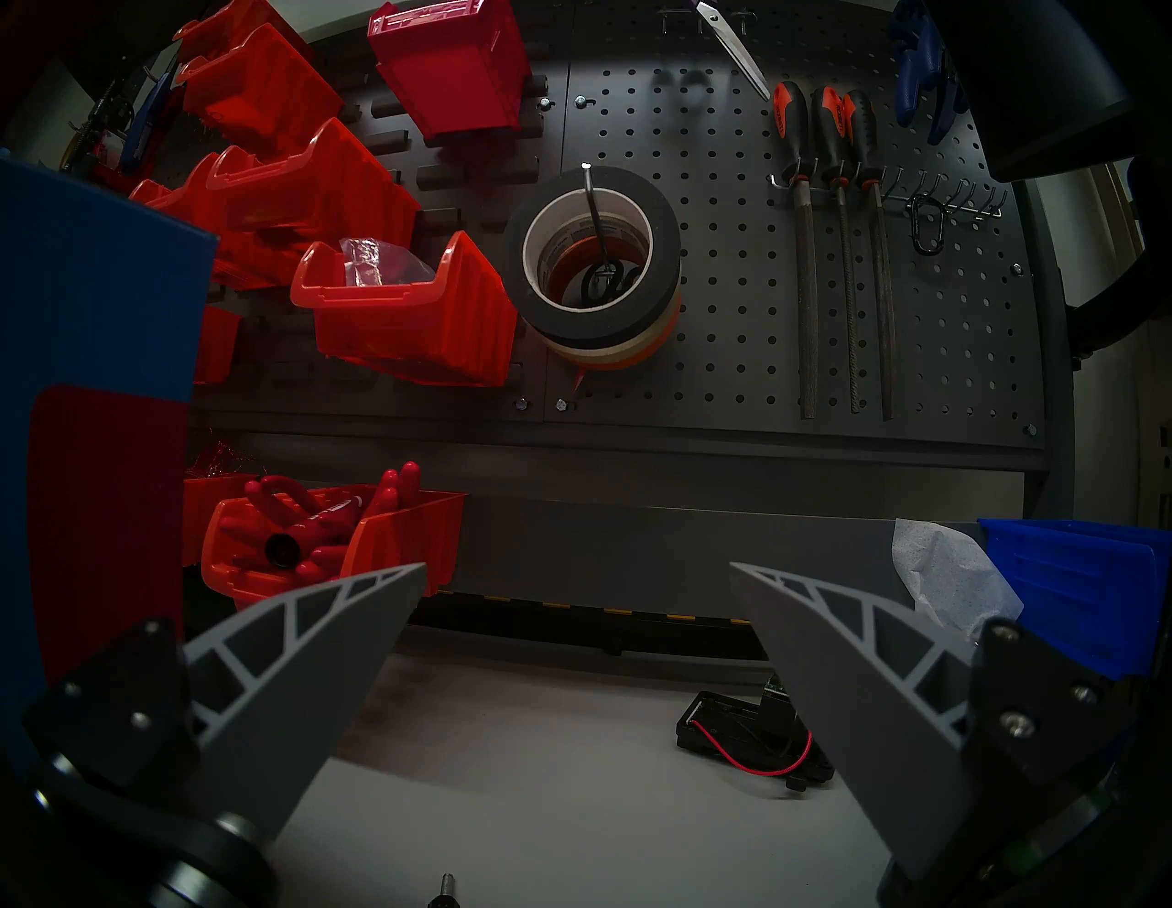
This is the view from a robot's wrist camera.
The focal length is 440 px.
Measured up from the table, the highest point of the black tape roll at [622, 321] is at 334 mm.
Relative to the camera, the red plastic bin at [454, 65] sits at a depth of 317 mm.
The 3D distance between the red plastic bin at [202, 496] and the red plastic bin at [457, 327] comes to 273 mm.
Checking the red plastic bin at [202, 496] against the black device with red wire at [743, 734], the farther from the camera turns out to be the red plastic bin.
